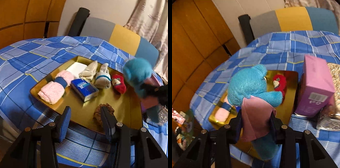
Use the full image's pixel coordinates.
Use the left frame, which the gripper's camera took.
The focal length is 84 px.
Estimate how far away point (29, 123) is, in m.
0.145
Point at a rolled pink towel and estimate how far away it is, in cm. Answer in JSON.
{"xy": [54, 90], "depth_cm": 19.2}
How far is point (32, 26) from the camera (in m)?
0.634
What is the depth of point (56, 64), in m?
0.344
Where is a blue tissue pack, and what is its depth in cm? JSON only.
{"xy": [84, 89], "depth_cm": 23.1}
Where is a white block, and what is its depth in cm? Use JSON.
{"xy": [76, 68], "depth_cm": 31.7}
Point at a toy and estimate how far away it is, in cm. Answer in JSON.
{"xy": [137, 75], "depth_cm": 13.4}
